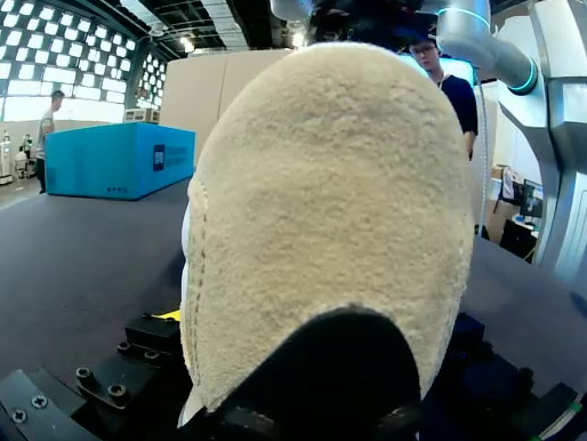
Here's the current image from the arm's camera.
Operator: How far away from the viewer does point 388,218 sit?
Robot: 5 centimetres
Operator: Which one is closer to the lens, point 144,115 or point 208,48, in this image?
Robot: point 144,115
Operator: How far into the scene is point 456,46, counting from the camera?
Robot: 30 centimetres
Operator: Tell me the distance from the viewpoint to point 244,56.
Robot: 199 centimetres
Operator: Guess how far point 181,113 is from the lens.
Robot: 226 centimetres
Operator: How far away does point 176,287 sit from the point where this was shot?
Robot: 16 centimetres
